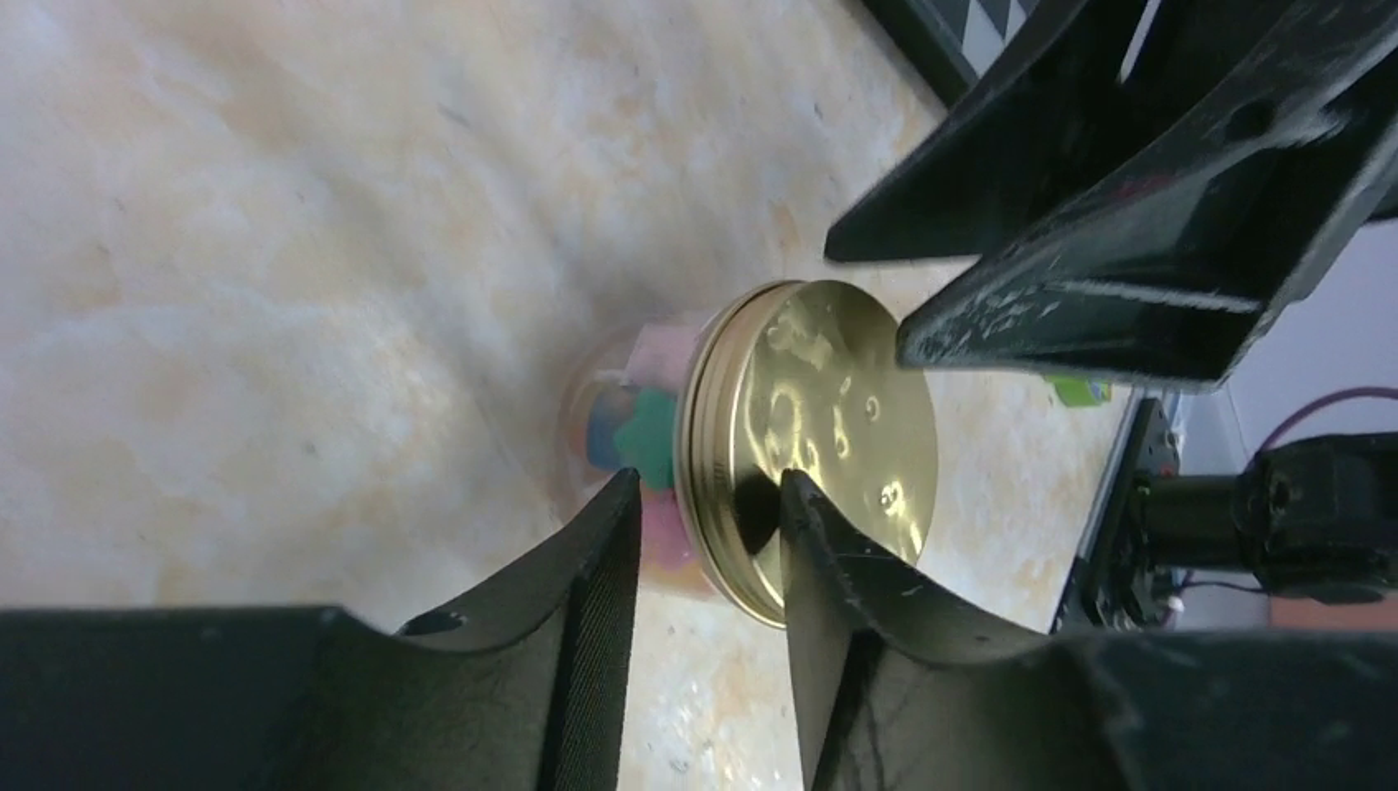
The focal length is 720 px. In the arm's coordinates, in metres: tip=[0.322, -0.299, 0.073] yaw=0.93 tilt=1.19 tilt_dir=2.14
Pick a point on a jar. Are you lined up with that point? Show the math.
Jar: at (749, 391)
Where the gripper would land, going straight down: (710, 488)
Error right in the picture ~ -0.001 m
Error up in the picture ~ 0.019 m
Picture right, in the arm's axes = (cos(yaw), sin(yaw)) = (cos(0.93), sin(0.93)) = (0.598, 0.802)
Picture up, in the arm's axes = (-sin(yaw), cos(yaw)) = (-0.802, 0.598)
Move = error right * picture right + error up * picture up = -0.001 * (0.598, 0.802) + 0.019 * (-0.802, 0.598) = (-0.016, 0.011) m
Goal = tip + move = (0.322, -0.299) + (-0.016, 0.011) = (0.306, -0.288) m
Length of the move = sqrt((-0.016)**2 + 0.011**2) = 0.019 m
Lined up (within 0.02 m)? 0.019 < 0.02, so yes
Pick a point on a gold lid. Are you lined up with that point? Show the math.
Gold lid: at (803, 402)
Where the gripper would land, going straight down: (710, 488)
Error right in the picture ~ 0.016 m
Error up in the picture ~ 0.019 m
Picture right, in the arm's axes = (cos(yaw), sin(yaw)) = (cos(0.93), sin(0.93)) = (0.598, 0.802)
Picture up, in the arm's axes = (-sin(yaw), cos(yaw)) = (-0.802, 0.598)
Move = error right * picture right + error up * picture up = 0.016 * (0.598, 0.802) + 0.019 * (-0.802, 0.598) = (-0.006, 0.024) m
Goal = tip + move = (0.322, -0.299) + (-0.006, 0.024) = (0.316, -0.275) m
Length of the move = sqrt((-0.006)**2 + 0.024**2) = 0.025 m
Lined up (within 0.02 m)? 0.025 >= 0.02, so no
